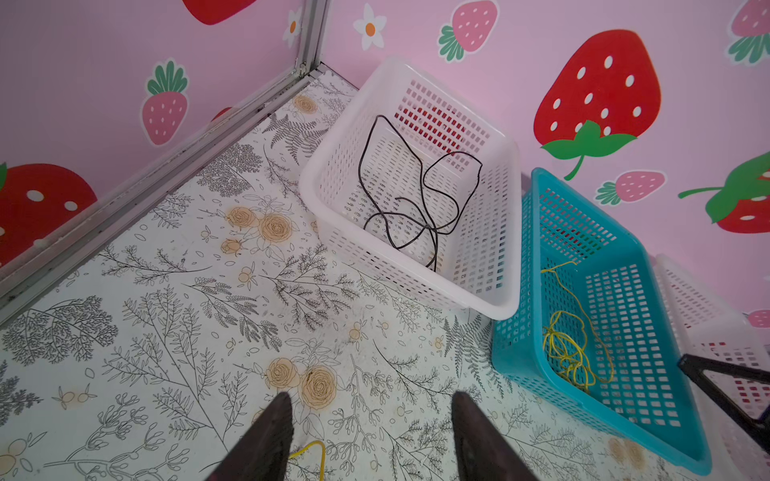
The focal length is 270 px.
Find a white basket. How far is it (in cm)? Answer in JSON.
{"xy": [474, 279], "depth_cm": 35.5}
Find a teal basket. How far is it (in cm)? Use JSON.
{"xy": [640, 408], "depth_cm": 37.0}
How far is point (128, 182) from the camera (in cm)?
32.9
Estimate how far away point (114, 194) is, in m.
0.318
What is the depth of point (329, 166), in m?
0.297
